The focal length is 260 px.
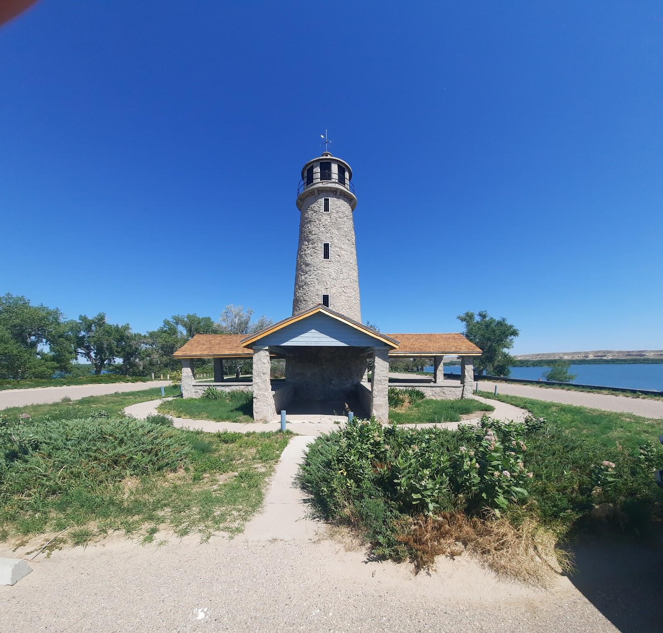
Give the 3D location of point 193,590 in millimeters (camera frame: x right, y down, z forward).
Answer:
(-1600, 3182, 3057)

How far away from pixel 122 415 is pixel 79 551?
4904 mm

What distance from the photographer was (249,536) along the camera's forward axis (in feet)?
13.2

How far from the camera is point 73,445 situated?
227 inches

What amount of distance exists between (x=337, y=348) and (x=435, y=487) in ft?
36.4

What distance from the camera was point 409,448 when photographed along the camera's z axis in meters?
4.92

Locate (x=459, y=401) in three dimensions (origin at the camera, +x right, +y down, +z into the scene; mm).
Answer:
(6750, 4493, 13891)

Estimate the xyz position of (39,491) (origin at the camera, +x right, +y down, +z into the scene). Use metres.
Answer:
(-5.37, 3.21, 4.85)

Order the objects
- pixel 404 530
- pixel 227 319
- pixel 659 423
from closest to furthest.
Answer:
pixel 404 530
pixel 659 423
pixel 227 319

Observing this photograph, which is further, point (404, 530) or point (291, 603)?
point (404, 530)

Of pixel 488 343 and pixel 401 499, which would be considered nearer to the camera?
pixel 401 499

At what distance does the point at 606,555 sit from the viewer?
362 centimetres

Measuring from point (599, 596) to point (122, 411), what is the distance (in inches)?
618

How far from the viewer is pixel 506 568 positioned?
333 cm

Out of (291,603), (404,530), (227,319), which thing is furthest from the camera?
(227,319)

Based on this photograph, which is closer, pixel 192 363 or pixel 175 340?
pixel 192 363

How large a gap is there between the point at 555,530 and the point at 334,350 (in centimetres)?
1167

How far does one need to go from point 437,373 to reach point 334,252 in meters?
12.0

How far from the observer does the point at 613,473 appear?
14.5ft

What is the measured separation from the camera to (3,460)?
5.28 meters

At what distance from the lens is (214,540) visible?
3900mm

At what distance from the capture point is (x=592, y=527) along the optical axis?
4.00 metres

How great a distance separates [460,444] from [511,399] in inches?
511
